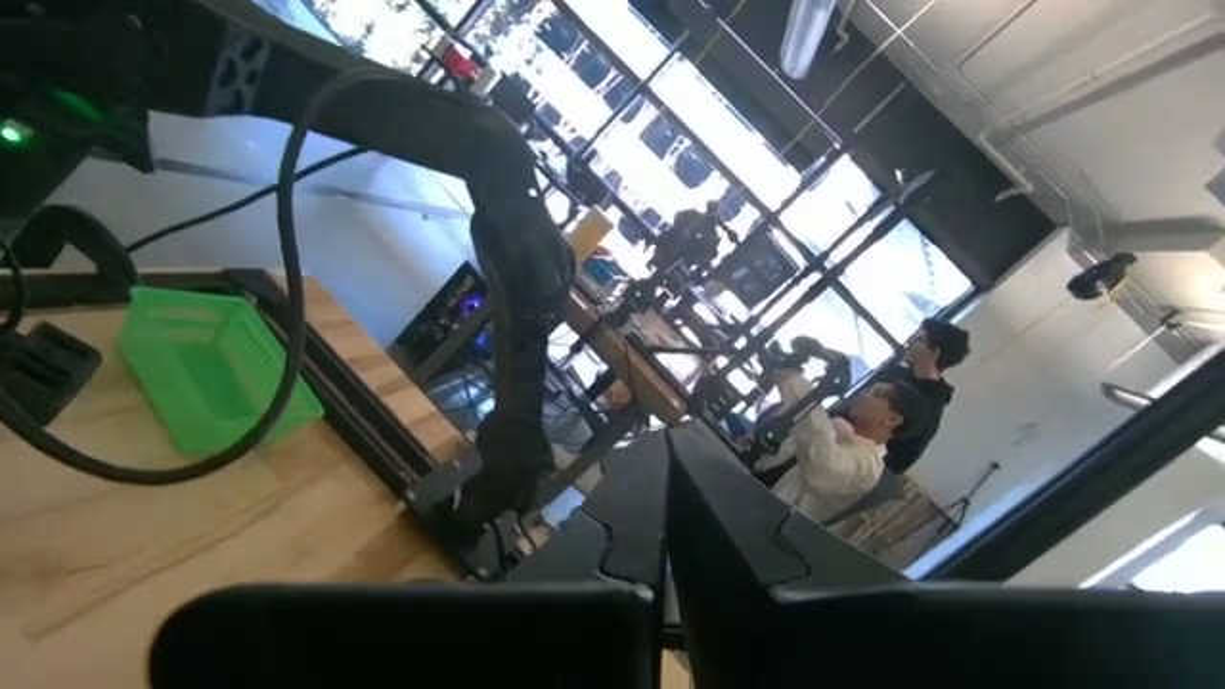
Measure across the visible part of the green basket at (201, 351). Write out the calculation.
Actual size ≈ 12.5 cm
Opposite edges: (144, 389), (260, 319)
Size in the image = √((260 − 144)² + (389 − 319)²) = 135 px
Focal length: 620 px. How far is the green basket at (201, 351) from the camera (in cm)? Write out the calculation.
Depth = focal length × actual size ÷ size in the image = 620 × 12.5 ÷ 135 = 57.4 cm
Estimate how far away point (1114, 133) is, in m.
3.187
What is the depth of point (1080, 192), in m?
3.678
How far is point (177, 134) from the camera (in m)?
2.762
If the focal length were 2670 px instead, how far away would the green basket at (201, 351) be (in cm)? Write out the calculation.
Depth = focal length × actual size ÷ size in the image = 2670 × 12.5 ÷ 135 = 247.2 cm
